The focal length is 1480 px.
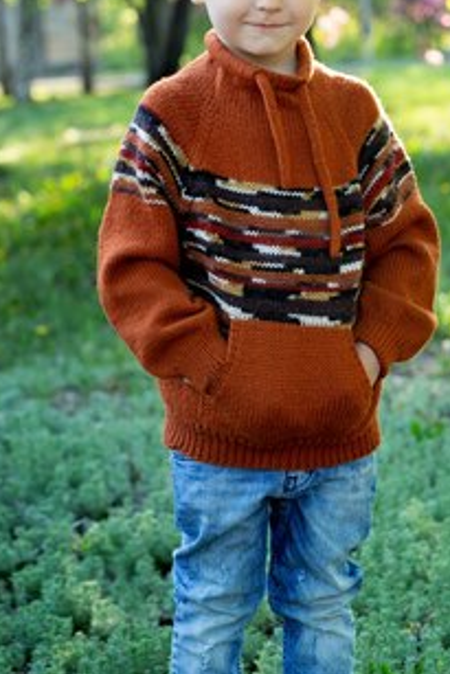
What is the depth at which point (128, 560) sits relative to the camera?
15.3 feet

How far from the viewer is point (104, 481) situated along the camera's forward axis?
540 cm

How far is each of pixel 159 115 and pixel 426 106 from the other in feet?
62.9

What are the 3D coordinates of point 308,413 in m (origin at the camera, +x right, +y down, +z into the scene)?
(0.16, 0.15, 2.82)

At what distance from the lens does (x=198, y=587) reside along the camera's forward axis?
3.01 meters

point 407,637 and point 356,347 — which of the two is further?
point 407,637

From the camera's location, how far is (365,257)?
307 cm

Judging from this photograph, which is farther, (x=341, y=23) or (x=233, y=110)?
(x=341, y=23)

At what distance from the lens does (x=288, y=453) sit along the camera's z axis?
2.89 m

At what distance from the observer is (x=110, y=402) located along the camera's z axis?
21.4 feet

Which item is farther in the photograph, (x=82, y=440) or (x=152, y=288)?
(x=82, y=440)

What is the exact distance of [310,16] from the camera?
287 centimetres

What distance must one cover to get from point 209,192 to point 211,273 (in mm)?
157

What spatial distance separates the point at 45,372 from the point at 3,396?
0.46m

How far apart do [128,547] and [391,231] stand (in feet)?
6.40

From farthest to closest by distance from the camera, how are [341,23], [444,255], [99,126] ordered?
[99,126] → [341,23] → [444,255]

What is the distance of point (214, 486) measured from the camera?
2919 millimetres

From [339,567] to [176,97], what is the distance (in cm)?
102

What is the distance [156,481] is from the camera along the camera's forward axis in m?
5.40

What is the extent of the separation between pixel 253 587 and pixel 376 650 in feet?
3.21

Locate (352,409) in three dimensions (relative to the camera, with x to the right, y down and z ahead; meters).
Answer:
(0.25, 0.14, 2.88)

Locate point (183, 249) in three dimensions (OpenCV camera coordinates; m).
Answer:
(-0.08, -0.17, 2.91)

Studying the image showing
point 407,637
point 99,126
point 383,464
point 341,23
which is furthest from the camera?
point 99,126
